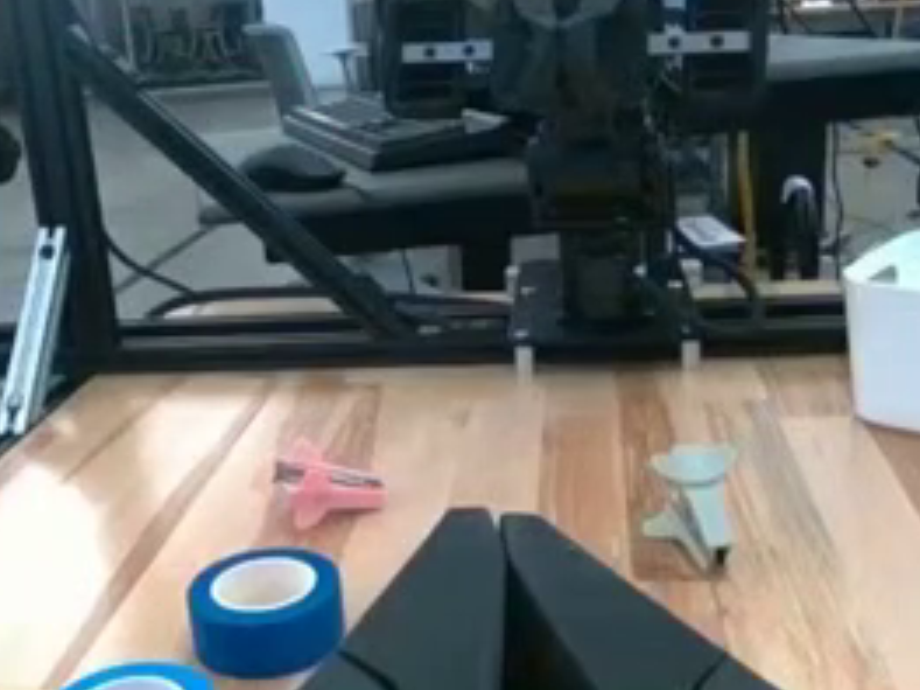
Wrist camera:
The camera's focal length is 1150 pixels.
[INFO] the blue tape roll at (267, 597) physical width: 2 inches
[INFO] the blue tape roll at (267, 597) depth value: 18 inches
